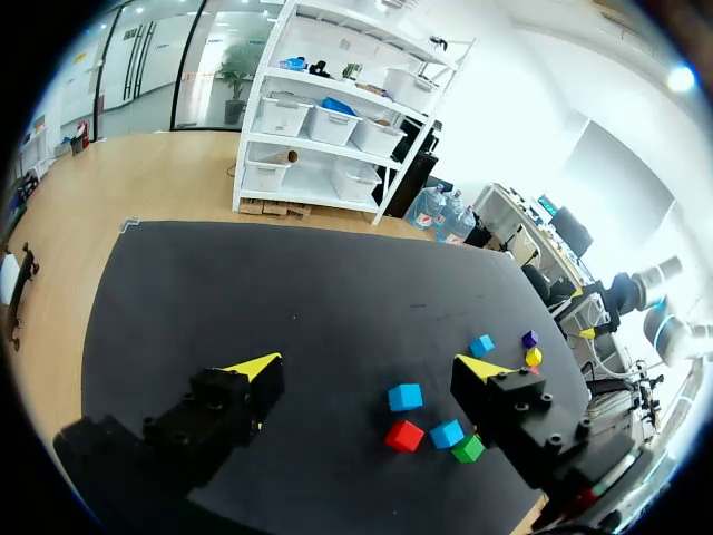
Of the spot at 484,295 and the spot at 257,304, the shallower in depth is the spot at 257,304.
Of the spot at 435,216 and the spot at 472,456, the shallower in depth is the spot at 472,456.
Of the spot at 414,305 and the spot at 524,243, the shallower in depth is the spot at 414,305.
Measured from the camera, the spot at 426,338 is fourteen inches away.
